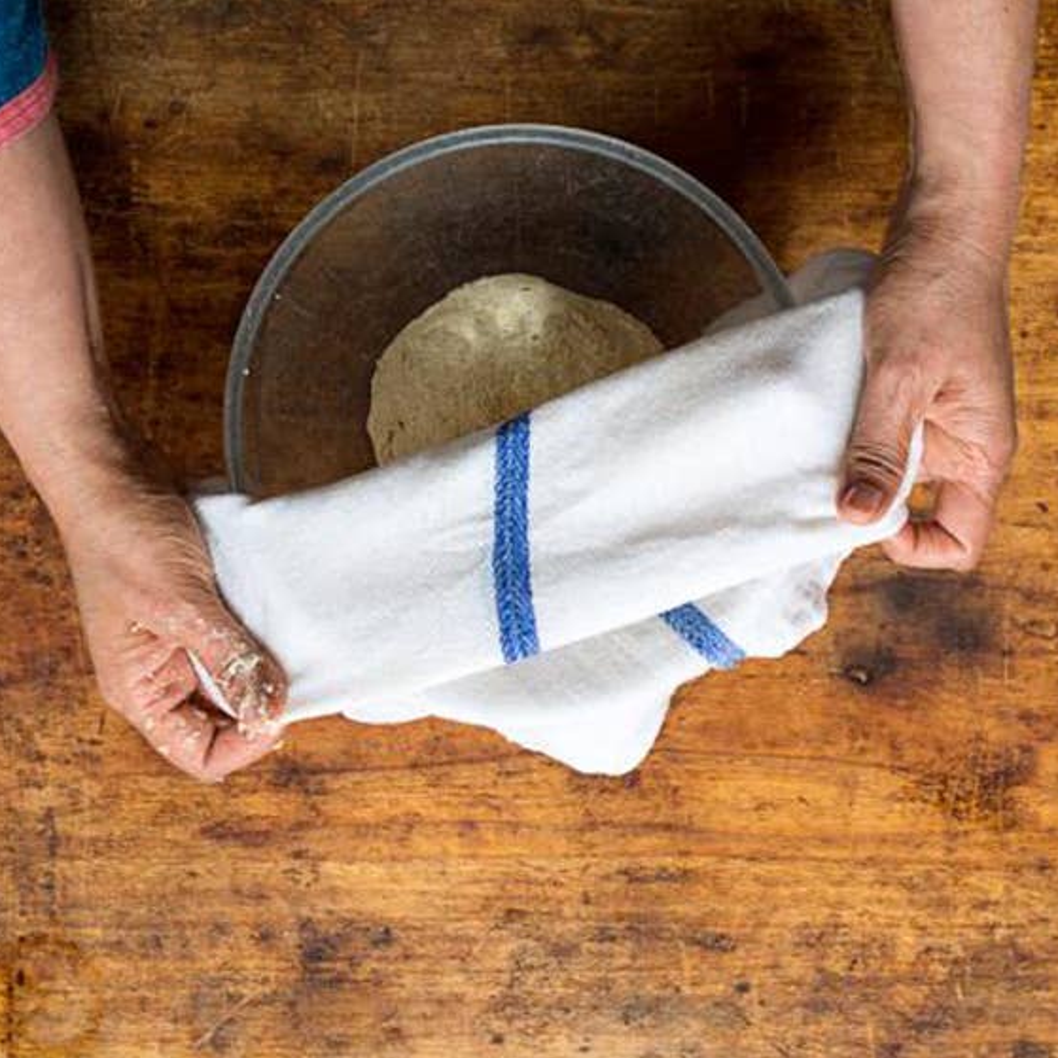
The white kitchen towel located at (570, 538) sits 110 centimeters from the camera.
The actual length of the ball of dough is close to 13 centimeters.
The camera is separated from the ball of dough by 118 centimeters.
